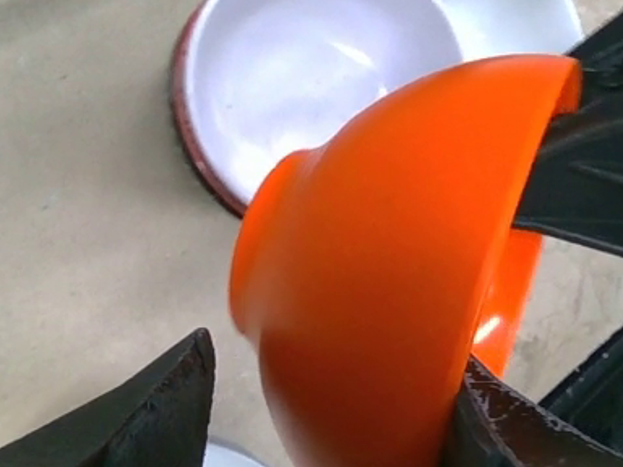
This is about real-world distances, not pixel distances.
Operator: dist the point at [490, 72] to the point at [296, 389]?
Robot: 2.6 inches.
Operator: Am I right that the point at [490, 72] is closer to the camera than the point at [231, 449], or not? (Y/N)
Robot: N.
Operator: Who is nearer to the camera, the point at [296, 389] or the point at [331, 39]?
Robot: The point at [296, 389].
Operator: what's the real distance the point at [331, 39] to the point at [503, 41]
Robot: 5.2 inches.
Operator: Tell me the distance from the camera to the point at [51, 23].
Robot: 11.8 inches.
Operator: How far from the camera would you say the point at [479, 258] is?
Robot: 4.1 inches.
